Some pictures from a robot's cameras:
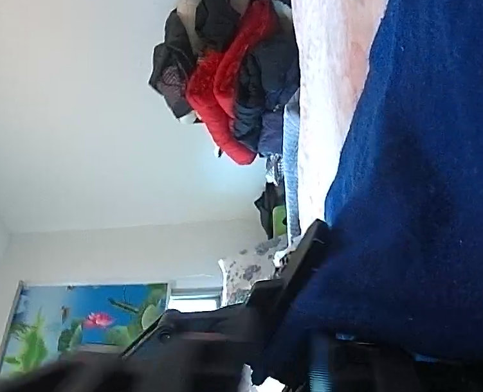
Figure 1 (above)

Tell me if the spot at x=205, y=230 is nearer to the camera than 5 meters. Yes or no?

yes

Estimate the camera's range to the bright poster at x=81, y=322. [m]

2.83 meters

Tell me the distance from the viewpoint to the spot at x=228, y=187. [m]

3.08 meters

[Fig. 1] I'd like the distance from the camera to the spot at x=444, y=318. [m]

0.08 meters

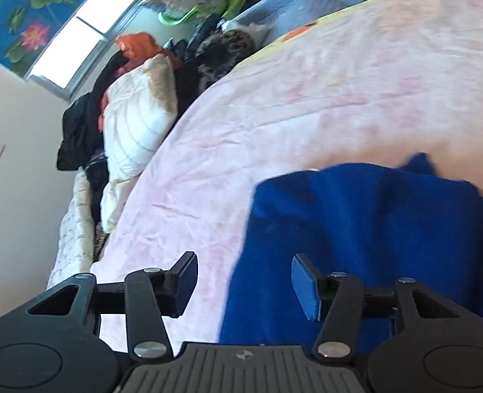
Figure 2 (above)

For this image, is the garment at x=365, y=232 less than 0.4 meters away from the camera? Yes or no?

yes

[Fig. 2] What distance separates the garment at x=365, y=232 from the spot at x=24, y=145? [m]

2.17 meters

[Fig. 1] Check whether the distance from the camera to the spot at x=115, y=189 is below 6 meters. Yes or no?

yes

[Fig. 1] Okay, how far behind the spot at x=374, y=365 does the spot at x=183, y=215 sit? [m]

3.20 meters

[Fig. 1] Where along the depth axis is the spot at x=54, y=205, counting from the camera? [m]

3.20 meters

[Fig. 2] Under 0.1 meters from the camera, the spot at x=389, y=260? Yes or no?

no

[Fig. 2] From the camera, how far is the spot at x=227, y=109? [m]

0.54 meters

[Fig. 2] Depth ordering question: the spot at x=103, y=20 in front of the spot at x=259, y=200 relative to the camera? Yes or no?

no

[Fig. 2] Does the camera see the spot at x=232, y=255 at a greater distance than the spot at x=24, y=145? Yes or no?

no

